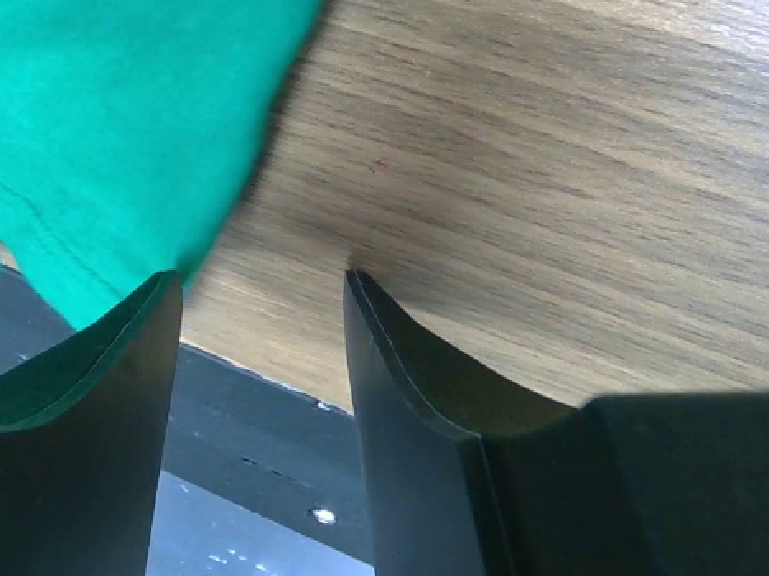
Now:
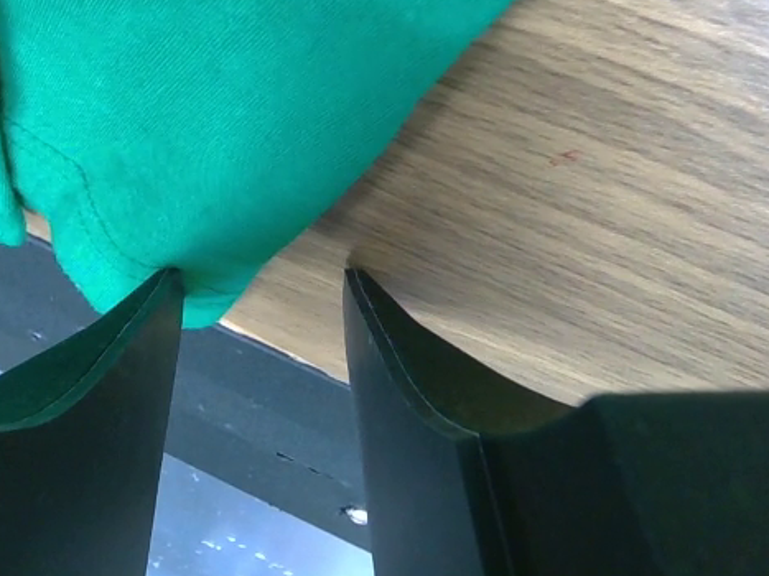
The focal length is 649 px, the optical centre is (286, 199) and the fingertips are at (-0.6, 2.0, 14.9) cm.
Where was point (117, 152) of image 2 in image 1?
[56, 182]
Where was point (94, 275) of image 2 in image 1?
[63, 291]
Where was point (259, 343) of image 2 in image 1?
[201, 351]
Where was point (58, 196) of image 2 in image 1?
[15, 228]
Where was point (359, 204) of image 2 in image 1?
[239, 217]
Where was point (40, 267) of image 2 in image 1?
[14, 293]
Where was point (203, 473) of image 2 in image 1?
[189, 483]
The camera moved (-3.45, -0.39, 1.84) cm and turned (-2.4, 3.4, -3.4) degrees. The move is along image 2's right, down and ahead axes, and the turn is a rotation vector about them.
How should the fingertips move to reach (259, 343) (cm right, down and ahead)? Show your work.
In image 1: (201, 351)
Lens distortion: small
With the camera's turn undone = (201, 351) rotated by (2.4, -3.4, 3.4) degrees = (154, 318)
Disparity in x = 154 - 259 = -105 px
Pixels from centre = 154 - 286 = -132 px
Depth = (focal length * move right - pixels from centre * move ahead) / disparity = (649 * (-3.45) - (-132) * 1.84) / (-105) = (-2239.05 - (-242.88)) / (-105) = -1996.17 / (-105) = 19.0 cm
Right of the camera = (x - centre x) * depth / focal length = (259 - 286) * 19.0 / 649 = -0.8 cm
Down from the camera = (y - centre y) * depth / focal length = (343 - 199) * 19.0 / 649 = 4.2 cm
Offset = (right, down, depth) - fingertips = (-0.8, 4.2, 19.0) - (-0.6, 2.0, 14.9) = (-0.2, 2.2, 4.1) cm
Is that point where the fingertips would close? no
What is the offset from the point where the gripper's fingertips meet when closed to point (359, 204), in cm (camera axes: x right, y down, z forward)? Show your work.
In image 1: (239, 217)
Lens distortion: small
With the camera's turn undone = (239, 217) rotated by (2.4, -3.4, 3.4) degrees = (200, 186)
Disparity in x = 200 - 359 = -159 px
Pixels from centre = 200 - 286 = -86 px
Depth = (focal length * move right - pixels from centre * move ahead) / disparity = (649 * (-3.45) - (-86) * 1.84) / (-159) = (-2239.05 - (-158.24)) / (-159) = -2080.81 / (-159) = 13.1 cm
Right of the camera = (x - centre x) * depth / focal length = (359 - 286) * 13.1 / 649 = 1.5 cm
Down from the camera = (y - centre y) * depth / focal length = (204 - 199) * 13.1 / 649 = 0.1 cm
Offset = (right, down, depth) - fingertips = (1.5, 0.1, 13.1) - (-0.6, 2.0, 14.9) = (2.1, -1.9, -1.8) cm
Is that point where the fingertips would close? no
